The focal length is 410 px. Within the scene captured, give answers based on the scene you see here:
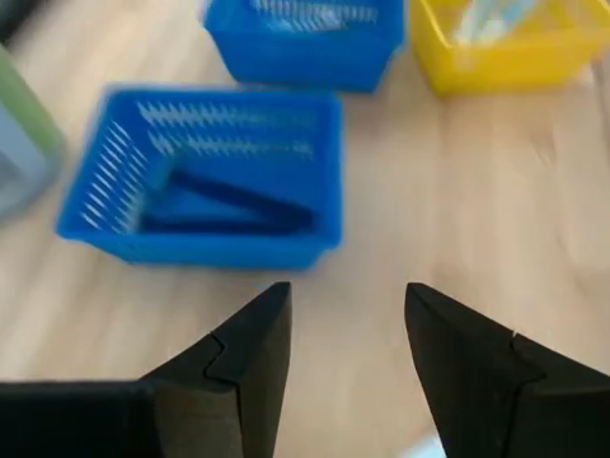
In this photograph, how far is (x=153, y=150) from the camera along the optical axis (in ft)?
1.00

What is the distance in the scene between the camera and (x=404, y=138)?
329 millimetres

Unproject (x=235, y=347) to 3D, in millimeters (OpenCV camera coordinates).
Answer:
(-12, 21, 71)

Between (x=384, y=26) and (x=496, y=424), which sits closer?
(x=496, y=424)

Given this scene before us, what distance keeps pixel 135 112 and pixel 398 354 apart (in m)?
0.23

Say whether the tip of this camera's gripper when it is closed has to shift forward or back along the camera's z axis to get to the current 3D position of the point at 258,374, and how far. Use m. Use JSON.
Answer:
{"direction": "back", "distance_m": 0.038}

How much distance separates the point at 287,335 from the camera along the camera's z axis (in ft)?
0.32

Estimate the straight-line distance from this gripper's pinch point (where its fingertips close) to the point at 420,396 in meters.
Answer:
0.15

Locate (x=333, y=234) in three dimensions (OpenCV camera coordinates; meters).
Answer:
(0.015, 0.003, 0.219)

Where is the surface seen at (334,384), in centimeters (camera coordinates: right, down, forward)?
(1.7, 9.0, 23.6)

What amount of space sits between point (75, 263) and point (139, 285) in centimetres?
4.7

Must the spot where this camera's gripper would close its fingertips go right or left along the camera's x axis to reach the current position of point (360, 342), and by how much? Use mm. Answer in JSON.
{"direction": "right", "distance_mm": 21}

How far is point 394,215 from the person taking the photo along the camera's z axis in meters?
0.29

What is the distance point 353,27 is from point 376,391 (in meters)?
0.32

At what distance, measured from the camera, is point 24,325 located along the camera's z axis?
0.825 ft

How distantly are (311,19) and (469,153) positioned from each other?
0.20 metres

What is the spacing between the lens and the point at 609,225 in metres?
0.29

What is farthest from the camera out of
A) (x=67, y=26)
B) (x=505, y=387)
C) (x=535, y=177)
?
(x=67, y=26)

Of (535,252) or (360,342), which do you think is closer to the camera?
(360,342)

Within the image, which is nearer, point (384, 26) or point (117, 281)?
point (117, 281)

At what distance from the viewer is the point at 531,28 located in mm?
381

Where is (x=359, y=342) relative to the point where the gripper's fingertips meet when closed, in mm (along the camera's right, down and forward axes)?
(20, 49, 138)

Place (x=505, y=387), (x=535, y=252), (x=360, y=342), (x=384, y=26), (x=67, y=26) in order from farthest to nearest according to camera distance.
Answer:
1. (x=67, y=26)
2. (x=384, y=26)
3. (x=535, y=252)
4. (x=360, y=342)
5. (x=505, y=387)

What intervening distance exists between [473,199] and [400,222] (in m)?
0.06

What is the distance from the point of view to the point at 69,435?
0.04m

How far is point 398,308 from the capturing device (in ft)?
0.85

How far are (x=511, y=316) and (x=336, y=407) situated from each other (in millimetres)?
125
